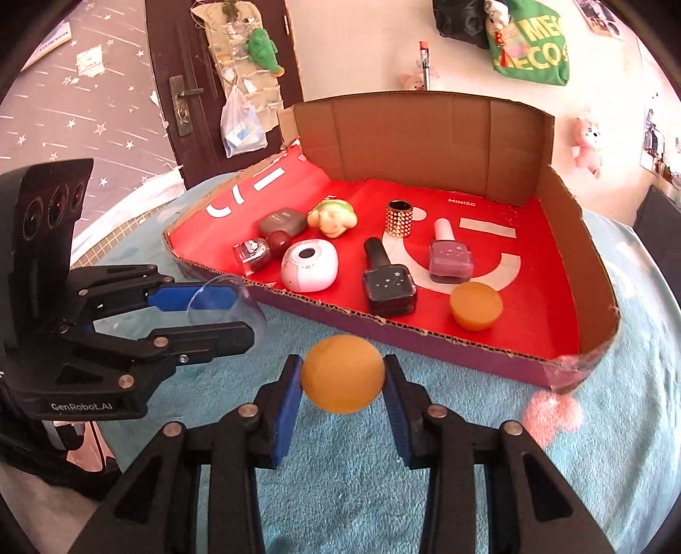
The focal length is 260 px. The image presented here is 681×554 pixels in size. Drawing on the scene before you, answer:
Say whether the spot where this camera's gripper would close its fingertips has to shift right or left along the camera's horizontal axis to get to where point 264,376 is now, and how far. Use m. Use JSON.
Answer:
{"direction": "left", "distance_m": 0.051}

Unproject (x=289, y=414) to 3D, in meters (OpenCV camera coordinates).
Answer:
(-0.018, 0.041, 0.083)

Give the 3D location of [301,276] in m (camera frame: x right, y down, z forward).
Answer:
(-0.029, -0.014, 0.192)

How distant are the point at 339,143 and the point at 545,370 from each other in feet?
1.195

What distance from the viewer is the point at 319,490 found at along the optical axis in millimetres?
106

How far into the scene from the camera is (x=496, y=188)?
0.267m

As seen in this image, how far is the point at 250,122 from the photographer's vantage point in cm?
81.8

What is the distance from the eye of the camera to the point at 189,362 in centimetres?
10.3

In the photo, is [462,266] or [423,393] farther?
[462,266]

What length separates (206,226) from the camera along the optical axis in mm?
259

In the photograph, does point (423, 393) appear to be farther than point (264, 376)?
No

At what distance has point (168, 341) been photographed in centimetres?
9.8

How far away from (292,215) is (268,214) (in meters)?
0.050

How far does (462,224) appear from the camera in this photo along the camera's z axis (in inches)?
10.02

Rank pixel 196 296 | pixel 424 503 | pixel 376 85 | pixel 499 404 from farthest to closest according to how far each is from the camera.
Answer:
pixel 376 85 > pixel 196 296 > pixel 499 404 > pixel 424 503

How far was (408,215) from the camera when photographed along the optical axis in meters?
0.226

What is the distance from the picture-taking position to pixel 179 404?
0.147m

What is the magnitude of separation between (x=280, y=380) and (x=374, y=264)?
0.126 m

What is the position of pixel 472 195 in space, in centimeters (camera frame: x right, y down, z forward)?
(17.3, -13.2, 29.4)

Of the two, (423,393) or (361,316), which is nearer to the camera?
(423,393)

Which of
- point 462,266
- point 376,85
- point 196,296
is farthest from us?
point 376,85

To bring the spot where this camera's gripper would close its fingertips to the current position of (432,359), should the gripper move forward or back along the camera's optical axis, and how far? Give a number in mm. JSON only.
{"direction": "forward", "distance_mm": 23}

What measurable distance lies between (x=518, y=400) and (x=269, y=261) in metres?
0.227

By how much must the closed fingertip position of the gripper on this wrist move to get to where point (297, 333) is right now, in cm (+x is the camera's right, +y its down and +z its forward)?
(-3.2, -1.0, 5.4)

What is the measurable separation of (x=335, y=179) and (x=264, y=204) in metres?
0.130

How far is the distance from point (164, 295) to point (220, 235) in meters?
0.152

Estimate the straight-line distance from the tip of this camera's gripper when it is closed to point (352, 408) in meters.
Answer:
0.030
